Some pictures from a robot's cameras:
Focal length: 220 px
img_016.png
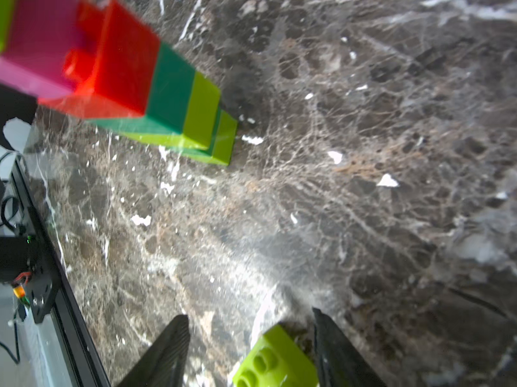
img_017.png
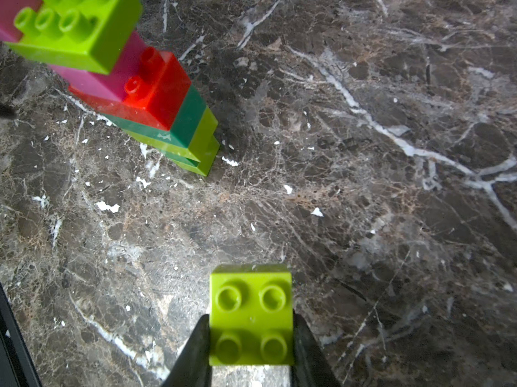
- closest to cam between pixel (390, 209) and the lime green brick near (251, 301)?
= lime green brick near (251, 301)
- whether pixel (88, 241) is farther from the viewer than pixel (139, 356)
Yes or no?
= Yes
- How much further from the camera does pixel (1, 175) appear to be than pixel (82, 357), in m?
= 0.093
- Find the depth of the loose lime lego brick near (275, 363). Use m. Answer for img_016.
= 0.104
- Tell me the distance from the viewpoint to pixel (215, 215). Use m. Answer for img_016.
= 0.160
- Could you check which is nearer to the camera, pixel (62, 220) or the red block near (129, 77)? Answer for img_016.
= red block near (129, 77)
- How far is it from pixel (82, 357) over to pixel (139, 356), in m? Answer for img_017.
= 0.059
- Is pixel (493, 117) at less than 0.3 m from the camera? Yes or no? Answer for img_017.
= Yes
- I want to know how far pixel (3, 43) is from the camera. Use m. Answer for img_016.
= 0.056
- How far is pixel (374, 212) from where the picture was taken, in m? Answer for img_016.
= 0.110
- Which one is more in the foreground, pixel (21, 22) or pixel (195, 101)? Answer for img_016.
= pixel (21, 22)
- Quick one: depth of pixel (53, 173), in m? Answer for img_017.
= 0.246
